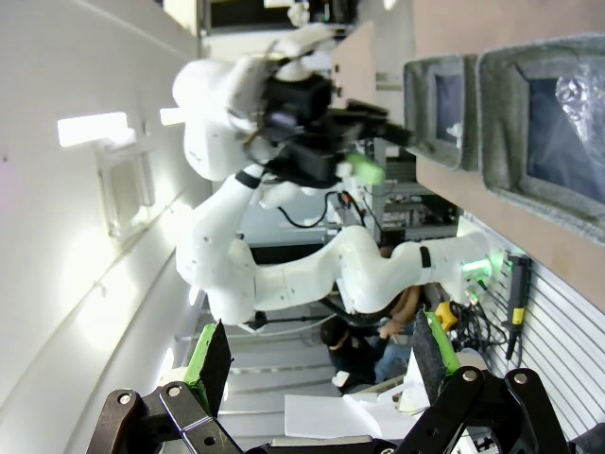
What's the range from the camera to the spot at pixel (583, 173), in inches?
13.4
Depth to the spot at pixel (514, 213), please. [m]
0.519
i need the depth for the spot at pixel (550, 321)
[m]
0.578
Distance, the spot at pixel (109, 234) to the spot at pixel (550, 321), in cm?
264.9
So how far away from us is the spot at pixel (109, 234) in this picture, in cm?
233.8
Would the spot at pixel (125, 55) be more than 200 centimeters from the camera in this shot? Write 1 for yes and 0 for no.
1
